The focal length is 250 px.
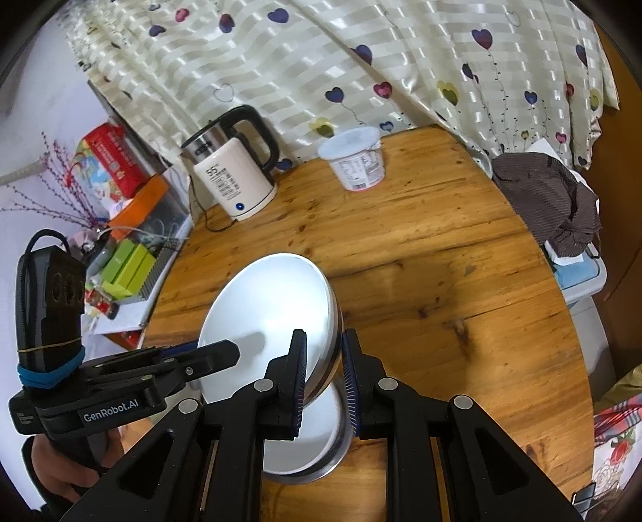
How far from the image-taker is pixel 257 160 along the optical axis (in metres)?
0.522

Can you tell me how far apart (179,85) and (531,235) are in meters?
0.801

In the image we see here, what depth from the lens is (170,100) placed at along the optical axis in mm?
461

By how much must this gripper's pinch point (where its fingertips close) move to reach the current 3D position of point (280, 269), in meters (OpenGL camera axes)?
(-0.029, 0.039, -0.041)

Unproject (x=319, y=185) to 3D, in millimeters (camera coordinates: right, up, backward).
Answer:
(-3, 188, -509)

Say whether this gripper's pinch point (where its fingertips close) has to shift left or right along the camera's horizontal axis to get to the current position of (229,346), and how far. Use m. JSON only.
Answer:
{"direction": "left", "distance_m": 0.061}

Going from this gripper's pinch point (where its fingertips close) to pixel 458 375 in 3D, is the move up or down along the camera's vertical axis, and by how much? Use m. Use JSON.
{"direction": "down", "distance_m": 0.060}

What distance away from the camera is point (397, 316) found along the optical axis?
0.847ft

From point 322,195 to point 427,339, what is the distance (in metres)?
0.349

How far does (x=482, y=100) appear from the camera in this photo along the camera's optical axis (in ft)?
1.297

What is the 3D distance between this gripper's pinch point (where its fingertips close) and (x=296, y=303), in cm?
4.8

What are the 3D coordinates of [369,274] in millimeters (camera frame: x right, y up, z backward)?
(62, -3, -309)

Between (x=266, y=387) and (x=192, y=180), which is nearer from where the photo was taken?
(x=266, y=387)

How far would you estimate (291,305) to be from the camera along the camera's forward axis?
0.174 meters

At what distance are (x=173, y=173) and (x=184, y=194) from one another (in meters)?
0.101

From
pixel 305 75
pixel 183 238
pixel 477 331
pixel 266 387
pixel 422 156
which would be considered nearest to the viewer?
pixel 266 387

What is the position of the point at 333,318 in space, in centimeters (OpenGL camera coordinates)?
(0.6, -2.2, -11.9)

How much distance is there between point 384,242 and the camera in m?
0.331

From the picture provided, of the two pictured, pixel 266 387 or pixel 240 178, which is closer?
pixel 266 387

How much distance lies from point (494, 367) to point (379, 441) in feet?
0.418

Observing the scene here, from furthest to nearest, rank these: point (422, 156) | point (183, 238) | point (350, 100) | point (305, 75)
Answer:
point (183, 238) → point (350, 100) → point (305, 75) → point (422, 156)

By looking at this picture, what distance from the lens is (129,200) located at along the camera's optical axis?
60.1cm

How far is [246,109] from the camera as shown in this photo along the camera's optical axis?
16.46 inches

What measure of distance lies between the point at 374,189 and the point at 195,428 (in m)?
0.431

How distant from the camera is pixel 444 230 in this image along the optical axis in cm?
29.6

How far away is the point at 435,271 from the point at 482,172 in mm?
227

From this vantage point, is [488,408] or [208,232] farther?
[208,232]
